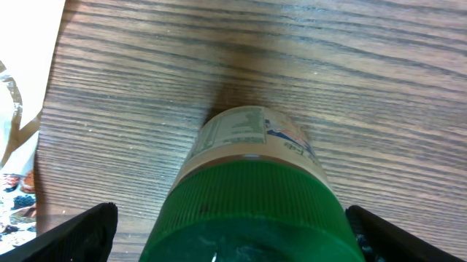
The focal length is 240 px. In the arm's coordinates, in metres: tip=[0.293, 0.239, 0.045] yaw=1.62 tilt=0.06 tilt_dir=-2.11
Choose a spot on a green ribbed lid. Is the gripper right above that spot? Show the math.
Green ribbed lid: pixel (250, 211)
Where the gripper would land: (236, 154)
Error right in the picture ≈ 0.006 m
Error up in the picture ≈ 0.029 m (as if seen from straight overhead; perspective puts the point's pixel below the landing spot)
Picture right, in the arm's axes = (cos(yaw), sin(yaw)) = (cos(1.62), sin(1.62)) = (-0.049, 0.999)
Picture up, in the arm's axes = (-sin(yaw), cos(yaw)) = (-0.999, -0.049)
Move = error right × picture right + error up × picture up = 0.006 × (-0.049, 0.999) + 0.029 × (-0.999, -0.049) = (-0.029, 0.005) m
New position = tip + move = (0.293, 0.239) + (-0.029, 0.005) = (0.264, 0.244) m
Length of the move = √((-0.029)² + 0.005²) = 0.029 m
Lined up (within 0.02 m)? 0.029 ≥ 0.02, so no
